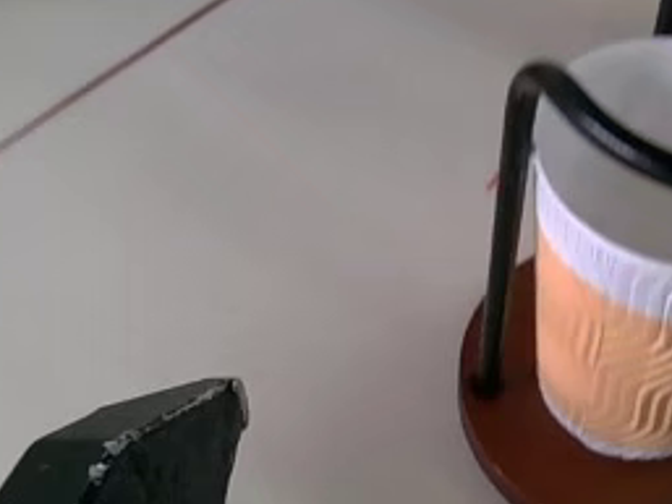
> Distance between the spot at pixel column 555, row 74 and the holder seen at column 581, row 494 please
~11.6cm
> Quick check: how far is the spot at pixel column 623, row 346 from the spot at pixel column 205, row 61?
~20.9cm
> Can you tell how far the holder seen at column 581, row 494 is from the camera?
~25.1cm
